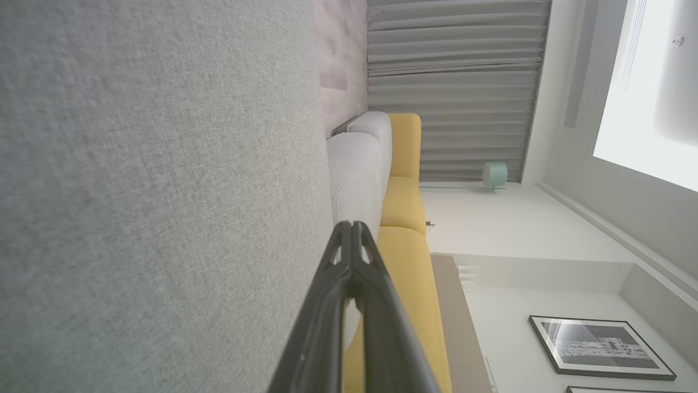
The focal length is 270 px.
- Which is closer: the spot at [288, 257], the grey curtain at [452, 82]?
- the spot at [288, 257]
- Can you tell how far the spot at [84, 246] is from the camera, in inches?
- about 3.6 inches
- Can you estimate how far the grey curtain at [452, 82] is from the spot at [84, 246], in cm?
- about 385.1 centimeters
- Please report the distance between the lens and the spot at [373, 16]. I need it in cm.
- about 309.3 centimeters
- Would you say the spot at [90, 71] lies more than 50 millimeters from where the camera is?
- yes
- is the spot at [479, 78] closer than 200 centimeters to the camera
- no
